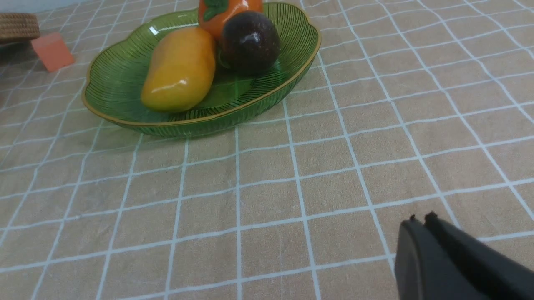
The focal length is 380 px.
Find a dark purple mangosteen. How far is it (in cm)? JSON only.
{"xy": [250, 41], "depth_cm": 37.7}
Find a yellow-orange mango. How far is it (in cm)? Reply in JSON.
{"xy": [179, 68], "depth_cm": 36.0}
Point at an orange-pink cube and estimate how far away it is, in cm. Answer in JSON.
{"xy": [52, 51], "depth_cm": 50.4}
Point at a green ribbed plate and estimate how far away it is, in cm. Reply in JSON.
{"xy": [121, 75], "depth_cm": 44.3}
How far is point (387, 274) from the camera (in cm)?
23.1
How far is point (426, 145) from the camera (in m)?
0.30
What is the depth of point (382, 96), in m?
0.36
